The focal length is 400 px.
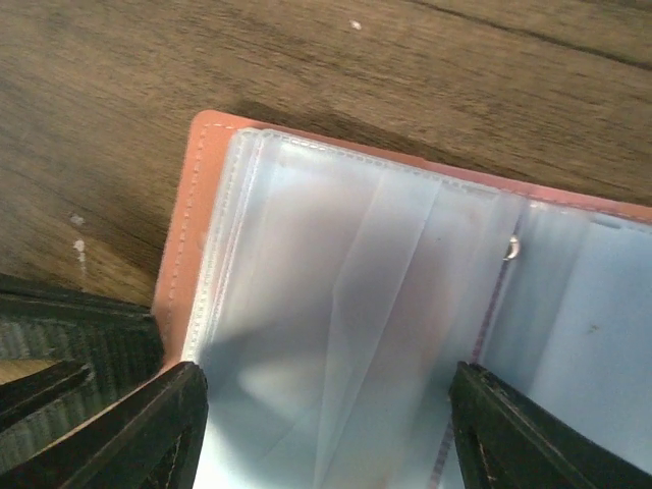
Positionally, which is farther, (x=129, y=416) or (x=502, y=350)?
(x=502, y=350)

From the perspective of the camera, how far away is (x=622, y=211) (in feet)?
0.29

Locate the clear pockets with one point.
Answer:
[336, 275]

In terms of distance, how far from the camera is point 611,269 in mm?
88

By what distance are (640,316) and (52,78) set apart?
0.17 meters

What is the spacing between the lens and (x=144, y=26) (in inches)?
4.58

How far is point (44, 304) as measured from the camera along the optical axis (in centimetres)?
8.5

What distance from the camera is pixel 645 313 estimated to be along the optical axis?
0.285 feet

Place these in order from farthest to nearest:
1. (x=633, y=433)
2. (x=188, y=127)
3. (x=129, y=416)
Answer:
(x=188, y=127) → (x=633, y=433) → (x=129, y=416)

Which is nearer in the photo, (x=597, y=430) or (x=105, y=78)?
(x=597, y=430)

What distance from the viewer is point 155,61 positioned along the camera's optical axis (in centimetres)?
11.6

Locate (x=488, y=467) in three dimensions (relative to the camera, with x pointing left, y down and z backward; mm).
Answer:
(-34, 46, -81)

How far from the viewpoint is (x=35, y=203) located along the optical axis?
13.0 centimetres

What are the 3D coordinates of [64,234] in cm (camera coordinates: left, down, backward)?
(8.4, -0.3, -12.8)

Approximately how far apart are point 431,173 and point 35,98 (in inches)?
5.02

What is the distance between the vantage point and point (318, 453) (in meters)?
0.10
